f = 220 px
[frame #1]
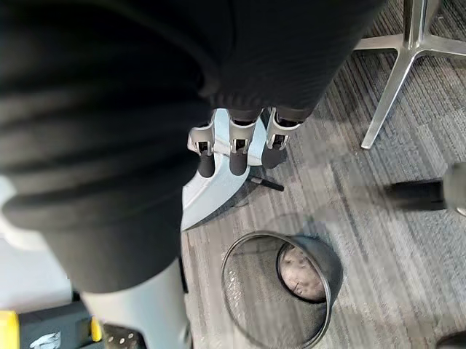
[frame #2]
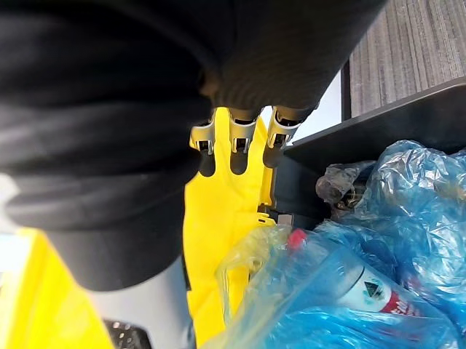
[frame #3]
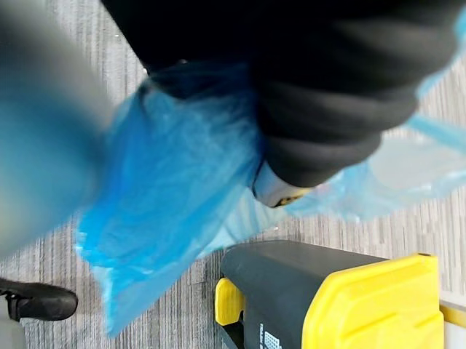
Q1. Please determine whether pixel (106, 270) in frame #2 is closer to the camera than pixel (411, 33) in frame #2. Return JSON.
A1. {"answer": true}

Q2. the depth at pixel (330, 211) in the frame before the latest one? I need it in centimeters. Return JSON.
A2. {"answer_cm": 42.4}

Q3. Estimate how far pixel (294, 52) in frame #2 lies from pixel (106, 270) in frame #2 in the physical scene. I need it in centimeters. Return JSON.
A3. {"answer_cm": 7.6}

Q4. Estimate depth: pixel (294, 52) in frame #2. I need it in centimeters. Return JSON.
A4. {"answer_cm": 6.1}

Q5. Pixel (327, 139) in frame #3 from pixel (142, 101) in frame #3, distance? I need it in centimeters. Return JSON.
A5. {"answer_cm": 8.0}

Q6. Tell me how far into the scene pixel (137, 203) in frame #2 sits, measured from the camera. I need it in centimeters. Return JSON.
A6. {"answer_cm": 5.3}

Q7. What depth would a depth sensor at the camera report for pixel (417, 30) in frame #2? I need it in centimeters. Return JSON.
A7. {"answer_cm": 63.8}

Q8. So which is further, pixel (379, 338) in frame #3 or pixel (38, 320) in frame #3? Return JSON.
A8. {"answer": "pixel (38, 320) in frame #3"}

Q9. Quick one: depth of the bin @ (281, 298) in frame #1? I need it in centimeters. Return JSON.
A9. {"answer_cm": 64.7}

